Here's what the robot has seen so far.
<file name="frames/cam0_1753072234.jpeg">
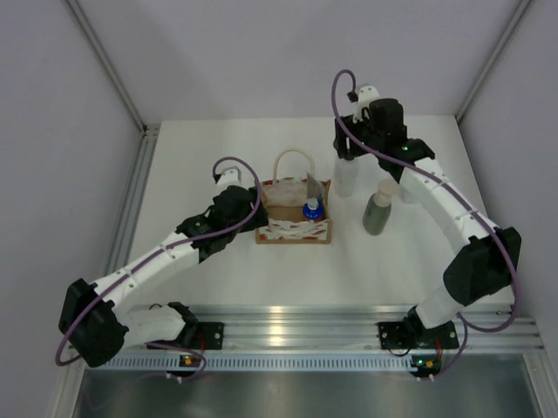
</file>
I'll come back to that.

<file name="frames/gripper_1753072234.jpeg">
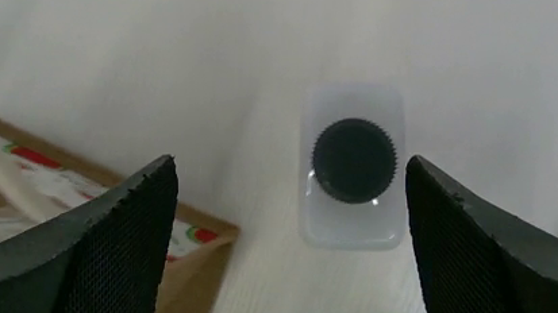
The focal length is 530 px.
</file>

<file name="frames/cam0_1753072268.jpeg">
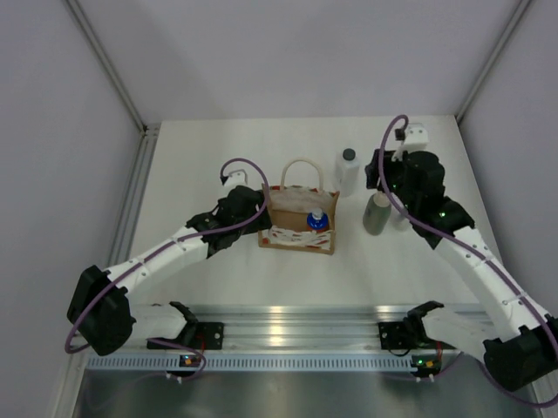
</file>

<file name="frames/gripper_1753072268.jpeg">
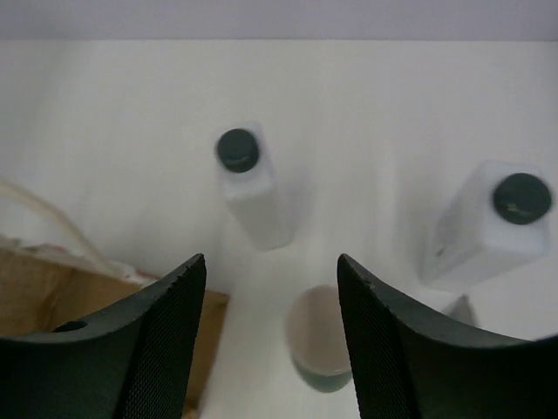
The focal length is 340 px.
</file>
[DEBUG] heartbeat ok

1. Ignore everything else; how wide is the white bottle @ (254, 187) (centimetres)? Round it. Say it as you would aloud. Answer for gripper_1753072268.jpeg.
four centimetres
